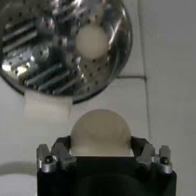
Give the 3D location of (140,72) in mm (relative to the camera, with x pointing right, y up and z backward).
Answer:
(150, 90, -624)

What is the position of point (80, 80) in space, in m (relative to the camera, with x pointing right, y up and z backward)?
(-0.039, 0.040, -0.397)

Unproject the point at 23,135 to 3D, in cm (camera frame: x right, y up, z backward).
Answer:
(-20.1, -10.1, -46.8)

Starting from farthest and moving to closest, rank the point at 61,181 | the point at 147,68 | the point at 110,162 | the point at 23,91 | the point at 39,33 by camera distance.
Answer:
the point at 147,68, the point at 39,33, the point at 23,91, the point at 110,162, the point at 61,181

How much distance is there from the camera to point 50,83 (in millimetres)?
374

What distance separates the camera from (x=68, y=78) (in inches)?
15.32

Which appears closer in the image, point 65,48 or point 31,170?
point 65,48

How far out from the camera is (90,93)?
375mm

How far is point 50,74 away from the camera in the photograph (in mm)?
379

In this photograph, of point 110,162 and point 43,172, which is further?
point 110,162

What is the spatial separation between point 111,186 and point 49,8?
414 millimetres

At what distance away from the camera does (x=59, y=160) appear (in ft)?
0.51

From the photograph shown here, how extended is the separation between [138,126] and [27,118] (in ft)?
1.11

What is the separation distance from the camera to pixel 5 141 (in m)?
0.45

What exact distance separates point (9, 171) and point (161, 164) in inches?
16.57

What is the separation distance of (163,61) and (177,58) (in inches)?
2.49

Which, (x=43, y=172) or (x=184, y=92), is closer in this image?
(x=43, y=172)

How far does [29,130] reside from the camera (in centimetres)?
47.6

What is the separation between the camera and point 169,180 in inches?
5.62

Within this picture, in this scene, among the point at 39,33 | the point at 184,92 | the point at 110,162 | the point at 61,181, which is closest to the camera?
the point at 61,181

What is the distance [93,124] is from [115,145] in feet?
0.12

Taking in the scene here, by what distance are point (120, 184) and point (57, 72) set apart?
0.991 feet

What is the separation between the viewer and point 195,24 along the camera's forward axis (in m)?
0.42
